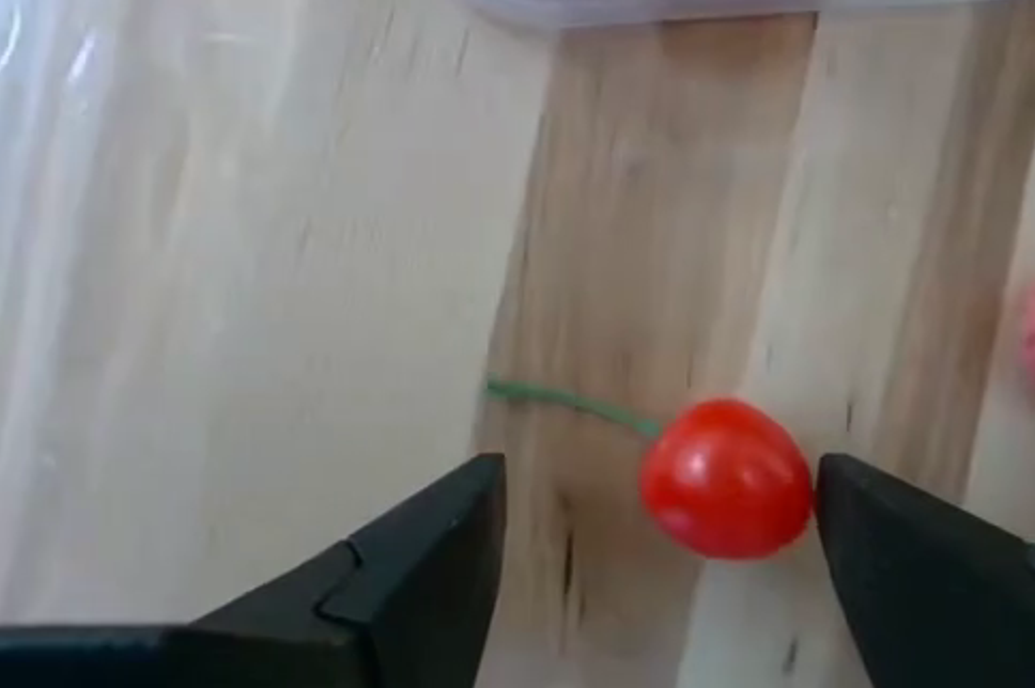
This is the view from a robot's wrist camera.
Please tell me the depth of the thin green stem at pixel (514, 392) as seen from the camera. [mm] Roughly 116 mm.
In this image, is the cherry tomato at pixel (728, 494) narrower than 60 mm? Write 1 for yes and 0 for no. 1
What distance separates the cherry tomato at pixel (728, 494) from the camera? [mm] Roughly 102 mm.
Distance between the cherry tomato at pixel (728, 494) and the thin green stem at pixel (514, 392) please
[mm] Roughly 39 mm.
